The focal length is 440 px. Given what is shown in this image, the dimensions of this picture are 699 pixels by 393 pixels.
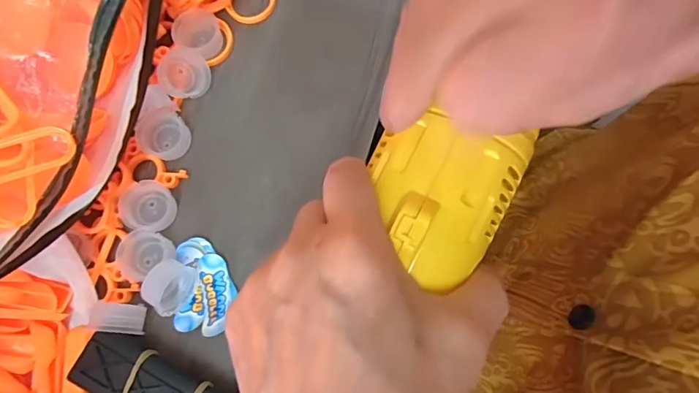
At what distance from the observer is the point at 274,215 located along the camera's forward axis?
0.272m

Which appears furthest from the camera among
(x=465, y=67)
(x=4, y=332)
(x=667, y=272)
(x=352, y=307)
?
(x=4, y=332)

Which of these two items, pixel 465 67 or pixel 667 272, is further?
pixel 667 272

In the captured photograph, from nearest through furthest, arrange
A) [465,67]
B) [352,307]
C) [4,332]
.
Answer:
[465,67]
[352,307]
[4,332]

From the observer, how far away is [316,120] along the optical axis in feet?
0.921

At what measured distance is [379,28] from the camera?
28.5 centimetres

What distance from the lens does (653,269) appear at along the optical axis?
0.593ft

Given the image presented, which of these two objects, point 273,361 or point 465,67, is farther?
point 273,361

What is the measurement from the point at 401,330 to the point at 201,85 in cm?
21.8

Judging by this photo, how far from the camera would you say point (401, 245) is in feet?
0.480

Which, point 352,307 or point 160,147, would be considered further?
point 160,147

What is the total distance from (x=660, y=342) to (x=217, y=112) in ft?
0.847

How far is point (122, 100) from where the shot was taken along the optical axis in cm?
25.1

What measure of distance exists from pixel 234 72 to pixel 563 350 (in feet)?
0.824

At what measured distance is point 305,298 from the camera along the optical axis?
0.423ft

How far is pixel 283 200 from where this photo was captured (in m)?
0.275

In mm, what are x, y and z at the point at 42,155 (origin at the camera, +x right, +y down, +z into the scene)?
(-150, -20, 215)

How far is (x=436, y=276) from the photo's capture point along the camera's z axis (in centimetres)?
15.5

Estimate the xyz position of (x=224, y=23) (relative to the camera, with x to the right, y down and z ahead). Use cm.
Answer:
(-8.4, -11.6, 29.3)

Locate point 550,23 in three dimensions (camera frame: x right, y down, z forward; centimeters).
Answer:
(3.9, -3.3, 8.4)

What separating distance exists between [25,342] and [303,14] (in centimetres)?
25.3

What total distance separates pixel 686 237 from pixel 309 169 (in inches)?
7.59

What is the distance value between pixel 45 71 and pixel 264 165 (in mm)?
127
